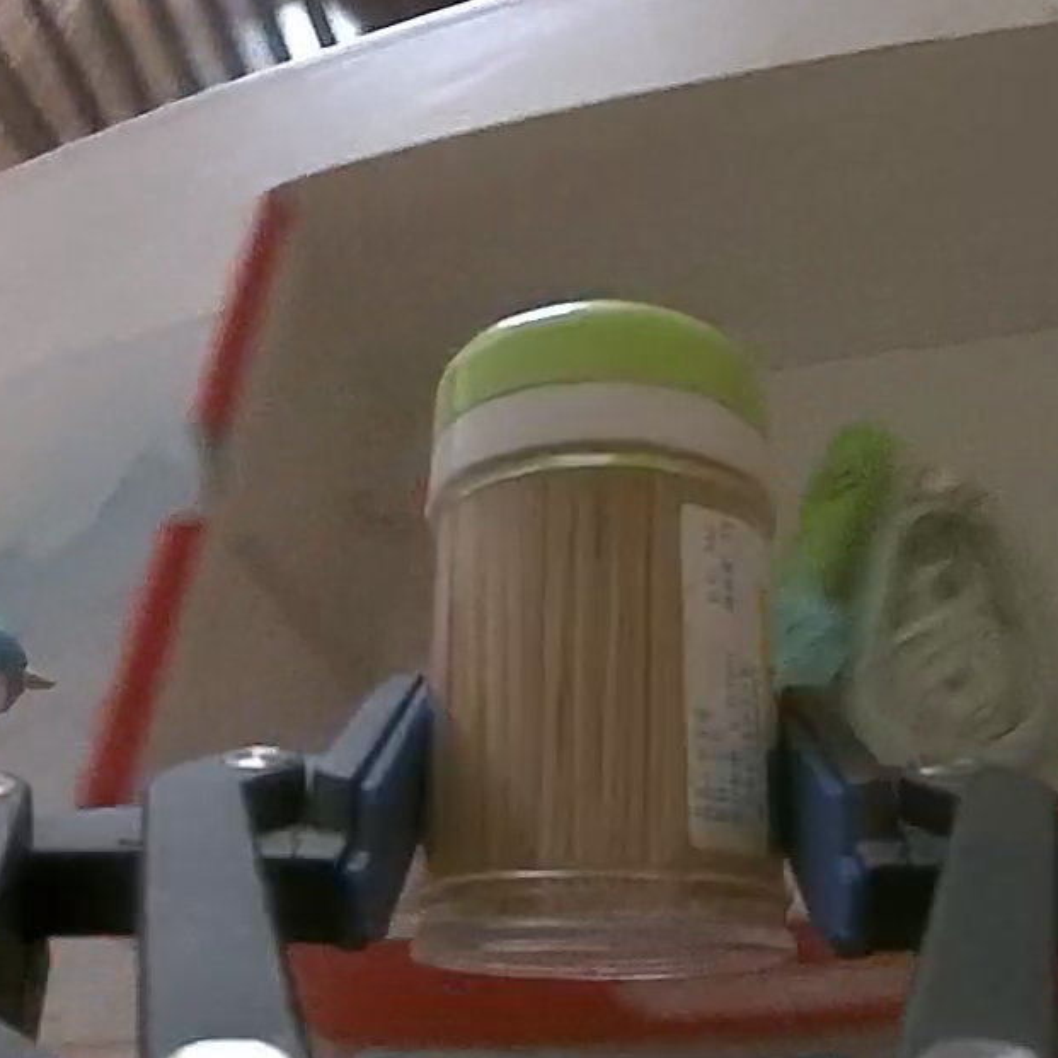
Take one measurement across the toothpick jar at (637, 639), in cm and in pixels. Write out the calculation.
Physical span ≈ 3.5 cm
Opposite edges: (431, 639), (769, 639)
Span in pixels = 769 - 431 = 338 px
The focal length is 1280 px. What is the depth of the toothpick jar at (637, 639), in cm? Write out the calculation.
Depth = focal length × physical span / span in pixels = 1280 × 3.5 / 338 = 13.3 cm
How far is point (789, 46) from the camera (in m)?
0.504
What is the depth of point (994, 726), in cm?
27.7
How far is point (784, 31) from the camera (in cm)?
51.2
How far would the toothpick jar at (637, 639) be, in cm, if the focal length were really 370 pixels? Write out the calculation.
Depth = focal length × physical span / span in pixels = 370 × 3.5 / 338 = 3.8 cm
